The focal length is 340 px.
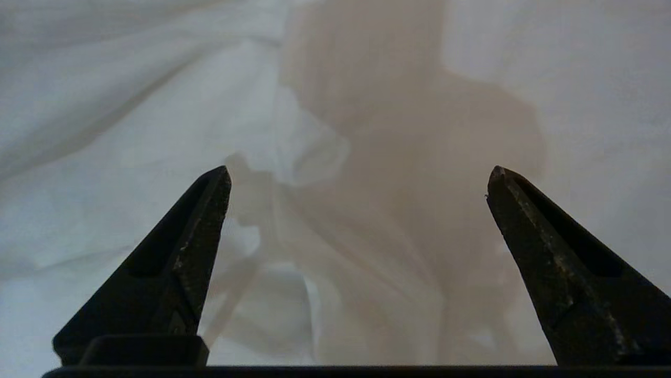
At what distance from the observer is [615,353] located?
0.07 metres

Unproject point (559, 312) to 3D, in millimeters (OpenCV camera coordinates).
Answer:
(56, 31, 84)

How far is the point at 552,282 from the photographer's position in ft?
0.28

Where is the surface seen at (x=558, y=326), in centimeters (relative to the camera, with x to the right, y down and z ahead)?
(5.6, 3.5, 8.5)

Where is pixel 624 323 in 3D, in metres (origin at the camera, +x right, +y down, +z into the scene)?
(0.058, 0.027, 0.067)

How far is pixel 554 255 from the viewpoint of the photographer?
0.278 ft

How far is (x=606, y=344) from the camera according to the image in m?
0.07

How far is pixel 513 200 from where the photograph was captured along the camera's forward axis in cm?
10.5

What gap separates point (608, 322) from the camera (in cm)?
6.9

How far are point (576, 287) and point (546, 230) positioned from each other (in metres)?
0.02

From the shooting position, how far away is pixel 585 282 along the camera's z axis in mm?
76

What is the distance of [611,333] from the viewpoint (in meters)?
0.07

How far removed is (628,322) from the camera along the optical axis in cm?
6.8
